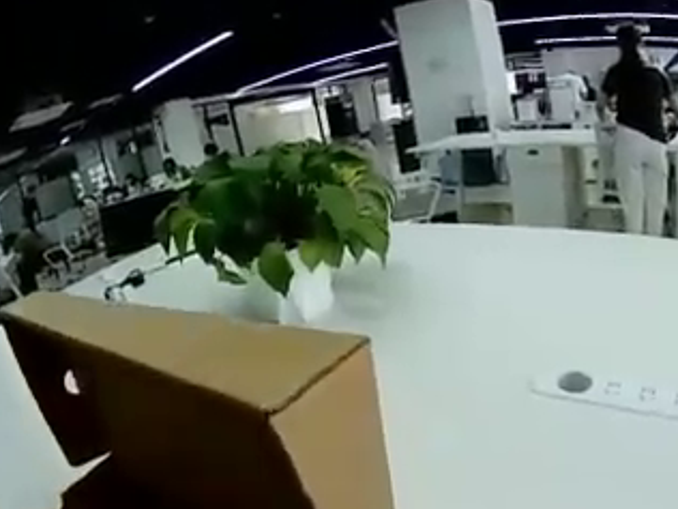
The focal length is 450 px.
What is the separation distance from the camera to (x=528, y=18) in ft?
17.54

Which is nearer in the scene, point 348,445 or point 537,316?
point 348,445

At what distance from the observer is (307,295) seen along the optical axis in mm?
730

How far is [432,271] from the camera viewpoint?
2.738ft

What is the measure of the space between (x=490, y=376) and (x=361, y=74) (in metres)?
6.17

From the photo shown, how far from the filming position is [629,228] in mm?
2296

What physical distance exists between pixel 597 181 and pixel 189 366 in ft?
10.39

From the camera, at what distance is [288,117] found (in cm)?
626.4

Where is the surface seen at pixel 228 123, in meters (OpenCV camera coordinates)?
(-1.546, -1.901, 6.137)

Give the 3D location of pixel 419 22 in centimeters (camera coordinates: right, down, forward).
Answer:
(98.3, -298.4, 515.2)

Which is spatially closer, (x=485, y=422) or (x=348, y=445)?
(x=348, y=445)

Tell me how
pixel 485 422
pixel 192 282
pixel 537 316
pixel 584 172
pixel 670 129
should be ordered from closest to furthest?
pixel 485 422 → pixel 537 316 → pixel 192 282 → pixel 670 129 → pixel 584 172

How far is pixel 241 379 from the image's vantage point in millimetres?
97

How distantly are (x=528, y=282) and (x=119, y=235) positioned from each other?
2.76 metres

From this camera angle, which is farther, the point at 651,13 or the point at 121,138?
the point at 121,138

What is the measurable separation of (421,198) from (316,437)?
3088mm

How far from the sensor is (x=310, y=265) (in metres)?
0.63

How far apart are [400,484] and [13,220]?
640.0 cm

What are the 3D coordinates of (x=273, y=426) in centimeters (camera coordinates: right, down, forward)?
(-1.3, 3.3, 8.3)

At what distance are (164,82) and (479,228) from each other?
6.48 meters

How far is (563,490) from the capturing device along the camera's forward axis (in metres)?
0.30

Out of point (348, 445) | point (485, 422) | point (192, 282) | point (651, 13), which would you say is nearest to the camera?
point (348, 445)

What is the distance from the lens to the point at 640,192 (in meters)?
2.19
